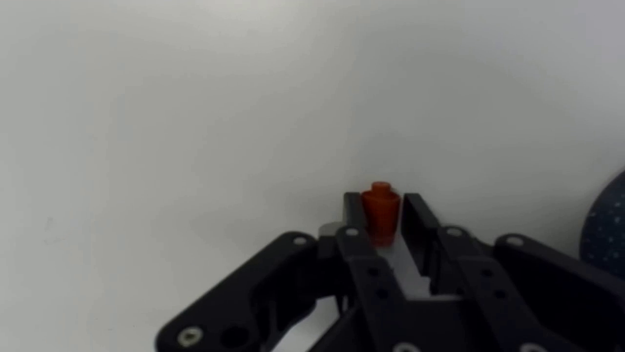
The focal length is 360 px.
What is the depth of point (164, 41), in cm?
15.9
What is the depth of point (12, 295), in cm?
18.5
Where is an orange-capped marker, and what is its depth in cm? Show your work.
Pixel: (381, 199)
Edges: (381, 182), (381, 246)
Size in pixels = 246 − 182 = 64 px
True size ≈ 3.0 cm
Distance = focal length × true size / size in pixels = 360 × 3.0 / 64 = 16.9 cm
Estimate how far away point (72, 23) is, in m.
0.16
